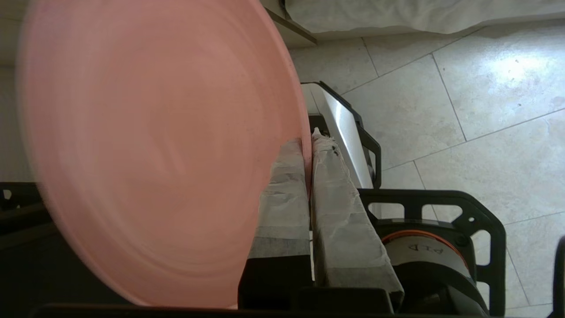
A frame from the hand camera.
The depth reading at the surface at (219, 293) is 0.169 m.
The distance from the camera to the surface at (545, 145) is 0.899 m.
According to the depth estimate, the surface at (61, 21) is 0.157 m from the camera.
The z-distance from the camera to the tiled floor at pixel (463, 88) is 0.938 m.
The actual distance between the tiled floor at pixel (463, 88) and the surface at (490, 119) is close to 0.132 m.
